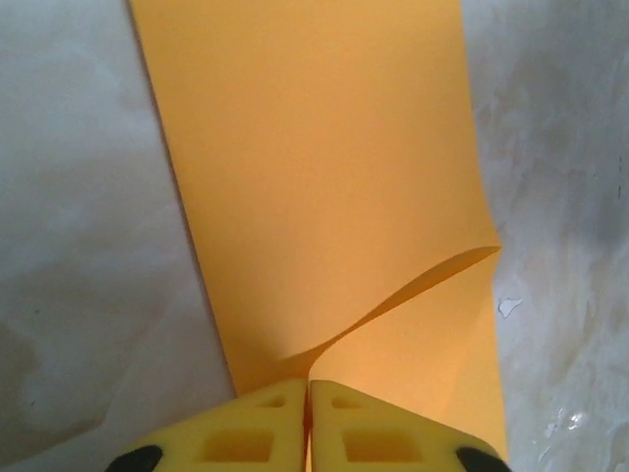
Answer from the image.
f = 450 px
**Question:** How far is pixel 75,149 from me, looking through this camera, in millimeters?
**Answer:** Estimated at 70 millimeters.

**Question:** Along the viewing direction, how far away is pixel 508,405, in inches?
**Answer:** Somewhere near 6.6 inches.

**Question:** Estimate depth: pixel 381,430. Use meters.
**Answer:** Approximately 0.071 meters.

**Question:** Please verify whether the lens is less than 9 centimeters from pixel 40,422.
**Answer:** yes

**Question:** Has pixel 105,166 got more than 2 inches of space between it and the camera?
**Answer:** yes

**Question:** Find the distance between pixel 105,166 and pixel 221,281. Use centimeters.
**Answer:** roughly 3.0 centimeters

